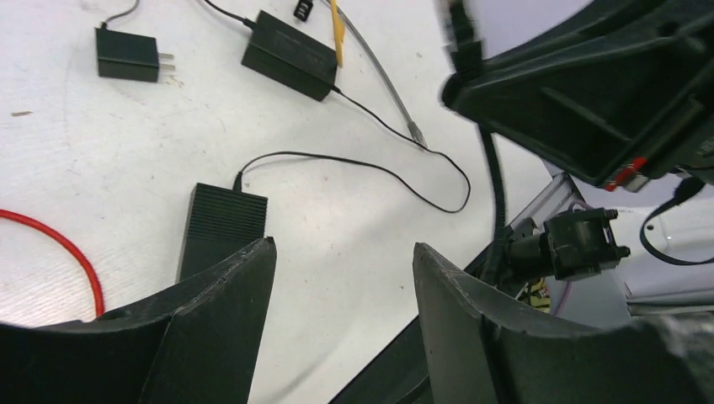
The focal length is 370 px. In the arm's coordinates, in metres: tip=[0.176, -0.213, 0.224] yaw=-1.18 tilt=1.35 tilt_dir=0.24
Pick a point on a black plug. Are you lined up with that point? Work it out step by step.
Black plug: pixel (127, 54)
Where the gripper would land, going straight down: (215, 310)
Gap right in the picture ≈ -0.117 m
Gap up in the picture ≈ 0.209 m
Picture right, in the arm's axes = (cos(yaw), sin(yaw)) = (cos(-1.18), sin(-1.18)) = (0.381, -0.925)
Picture up, in the arm's axes = (-sin(yaw), cos(yaw)) = (0.925, 0.381)
Move = gap right · picture right + gap up · picture up = -0.117 · (0.381, -0.925) + 0.209 · (0.925, 0.381) = (0.149, 0.188) m
Goal = tip + move = (0.176, -0.213) + (0.149, 0.188) = (0.325, -0.025) m
Length of the move = √(0.149² + 0.188²) = 0.240 m
Lined up (within 0.02 m)? 0.240 ≥ 0.02, so no
